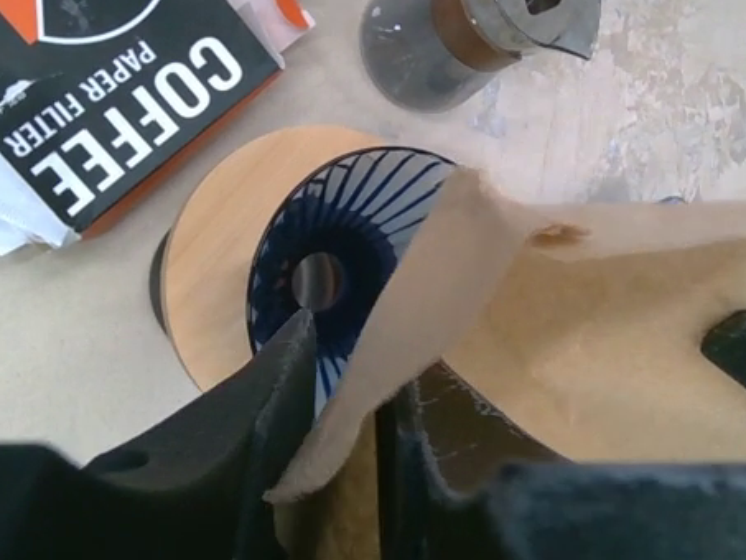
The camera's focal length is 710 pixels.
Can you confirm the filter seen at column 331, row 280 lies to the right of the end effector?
no
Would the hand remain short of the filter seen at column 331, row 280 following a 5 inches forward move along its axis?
no
